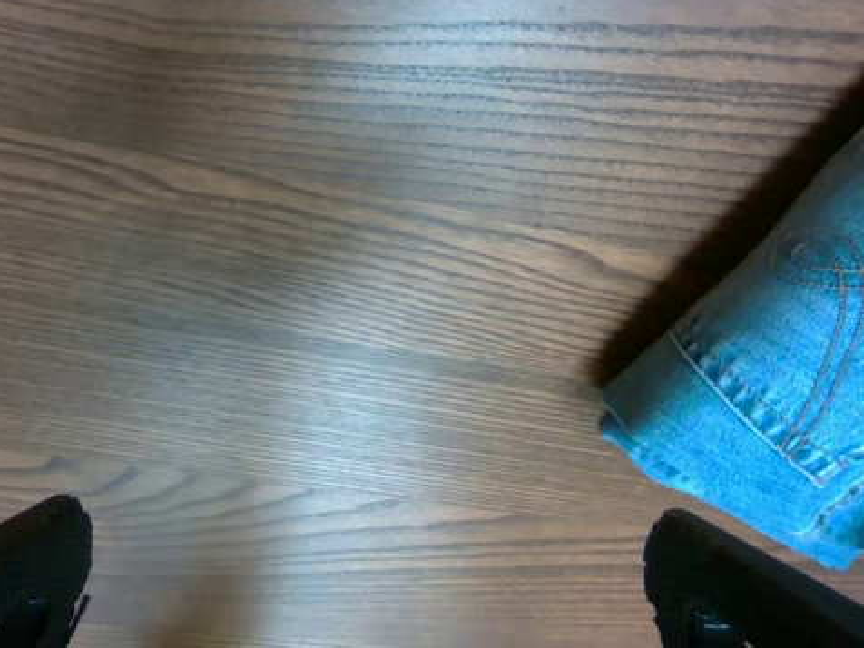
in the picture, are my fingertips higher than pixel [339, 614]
Yes.
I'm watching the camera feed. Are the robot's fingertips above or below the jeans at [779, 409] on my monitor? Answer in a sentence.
The robot's fingertips appear below the jeans at [779, 409] in the photo.
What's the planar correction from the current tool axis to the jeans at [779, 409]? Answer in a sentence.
The gripper should go 173 millimetres right and 69 millimetres down.
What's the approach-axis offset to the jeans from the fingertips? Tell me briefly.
136 millimetres from the fingertips.
